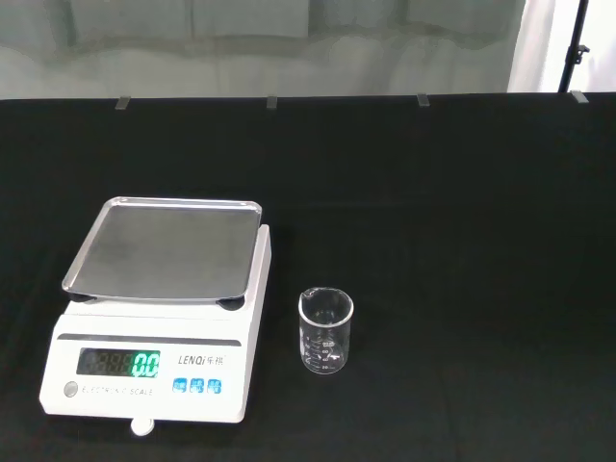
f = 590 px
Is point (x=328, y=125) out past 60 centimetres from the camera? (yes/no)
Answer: Yes.
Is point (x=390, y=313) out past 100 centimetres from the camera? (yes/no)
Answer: No.
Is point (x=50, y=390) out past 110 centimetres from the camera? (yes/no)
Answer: No.
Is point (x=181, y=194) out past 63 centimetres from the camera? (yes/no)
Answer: Yes.
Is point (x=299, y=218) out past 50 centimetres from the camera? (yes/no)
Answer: Yes.
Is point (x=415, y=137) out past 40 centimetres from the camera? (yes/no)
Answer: Yes.
